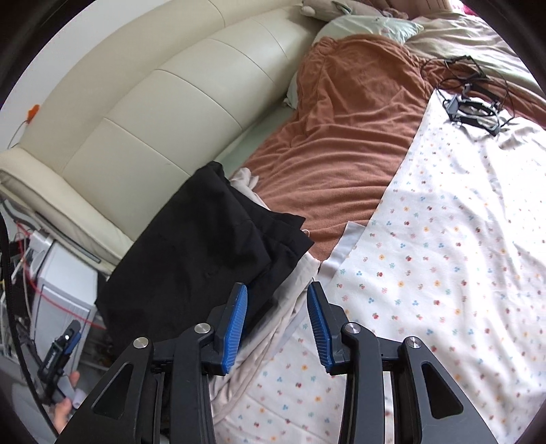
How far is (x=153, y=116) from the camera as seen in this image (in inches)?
17.09

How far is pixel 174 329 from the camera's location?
0.658 ft

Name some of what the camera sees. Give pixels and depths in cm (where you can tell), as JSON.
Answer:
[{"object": "white floral sheet", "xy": [443, 256], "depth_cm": 19.6}, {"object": "pale beige cloth", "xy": [293, 283], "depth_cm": 24.1}, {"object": "green pillow", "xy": [369, 24]}, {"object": "black garment", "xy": [204, 246], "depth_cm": 26.2}, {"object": "orange-brown blanket", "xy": [341, 143], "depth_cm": 39.3}]

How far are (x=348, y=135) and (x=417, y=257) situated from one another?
0.296 metres

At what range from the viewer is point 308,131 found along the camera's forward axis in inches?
18.22

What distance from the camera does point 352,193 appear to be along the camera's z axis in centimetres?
31.8

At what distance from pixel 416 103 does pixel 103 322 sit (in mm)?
804

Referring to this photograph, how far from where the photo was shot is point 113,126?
387 millimetres

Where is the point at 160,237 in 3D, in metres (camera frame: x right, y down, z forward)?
(-0.190, 0.003, 0.311)

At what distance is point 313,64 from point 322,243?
571mm

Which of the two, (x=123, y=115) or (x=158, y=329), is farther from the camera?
(x=123, y=115)

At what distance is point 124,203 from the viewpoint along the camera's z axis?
456mm

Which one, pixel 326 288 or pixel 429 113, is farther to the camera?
pixel 429 113

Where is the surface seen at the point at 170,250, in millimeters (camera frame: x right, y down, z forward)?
(-155, 21, 285)

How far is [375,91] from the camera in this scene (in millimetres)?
401

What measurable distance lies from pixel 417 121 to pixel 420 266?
13.14 inches

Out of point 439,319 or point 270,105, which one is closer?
point 439,319

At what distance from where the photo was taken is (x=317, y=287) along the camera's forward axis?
10.8 cm
